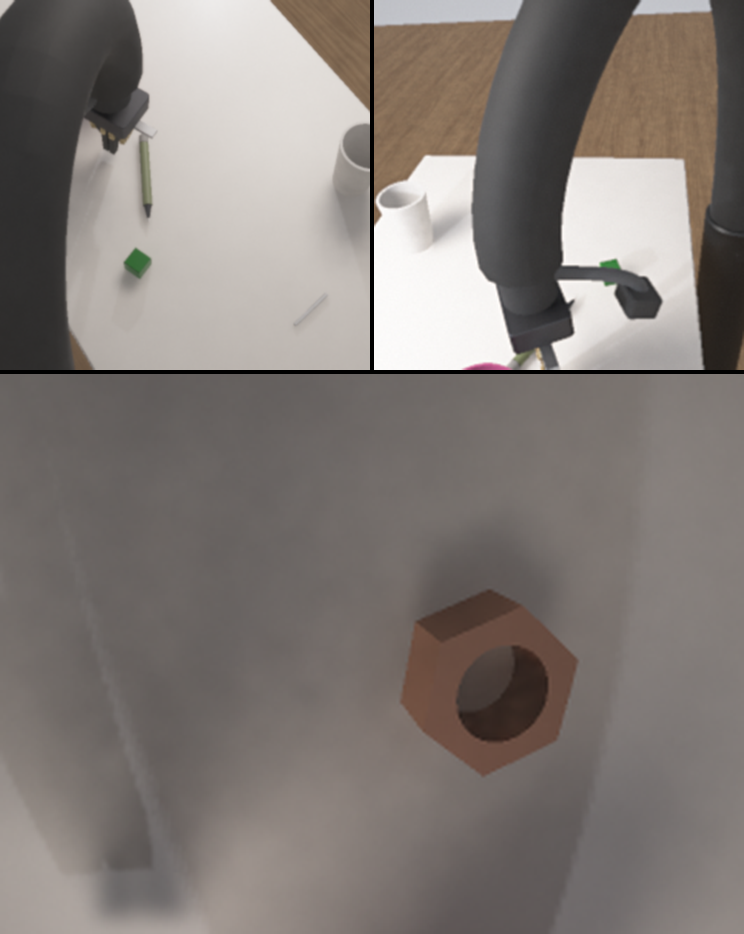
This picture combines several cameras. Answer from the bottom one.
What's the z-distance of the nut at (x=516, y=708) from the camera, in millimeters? about 116 mm
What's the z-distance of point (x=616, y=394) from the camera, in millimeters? about 110 mm
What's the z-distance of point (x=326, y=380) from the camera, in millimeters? about 98 mm
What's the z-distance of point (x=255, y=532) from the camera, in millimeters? about 102 mm
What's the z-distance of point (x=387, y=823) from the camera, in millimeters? about 124 mm
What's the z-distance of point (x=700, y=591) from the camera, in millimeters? about 127 mm
